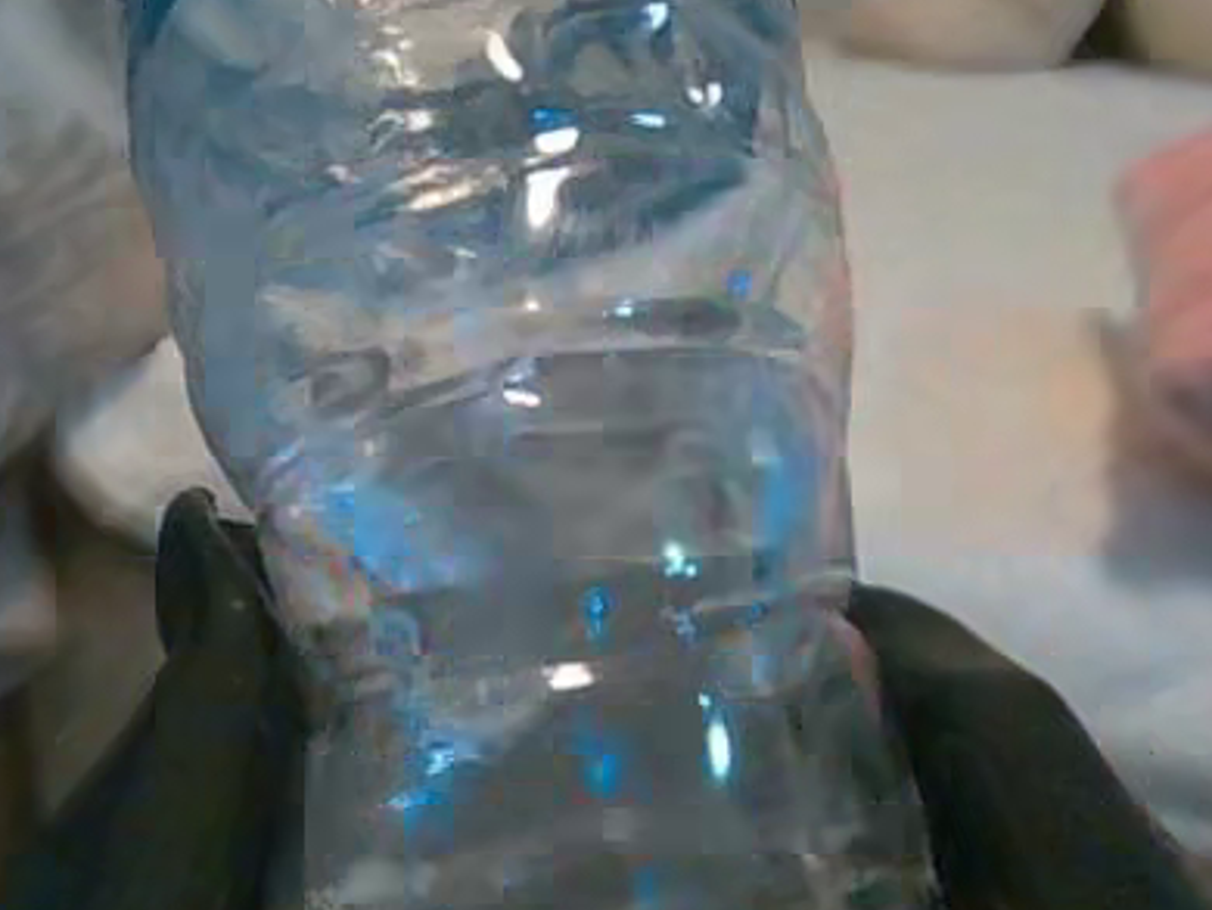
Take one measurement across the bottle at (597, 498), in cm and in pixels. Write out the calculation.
Physical size: about 3.8 cm
Opposite edges: (265, 543), (841, 466)
Apparent size = sqrt((841 - 265)^2 + (543 - 466)^2) = 581 px
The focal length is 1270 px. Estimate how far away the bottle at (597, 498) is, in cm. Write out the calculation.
Distance = focal length * physical size / apparent size = 1270 * 3.8 / 581 = 8.3 cm
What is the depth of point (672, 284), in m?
0.08
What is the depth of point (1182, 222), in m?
0.51
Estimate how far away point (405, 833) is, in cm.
7.2
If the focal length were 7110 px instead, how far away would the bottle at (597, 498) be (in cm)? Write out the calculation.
Distance = focal length * physical size / apparent size = 7110 * 3.8 / 581 = 46.5 cm
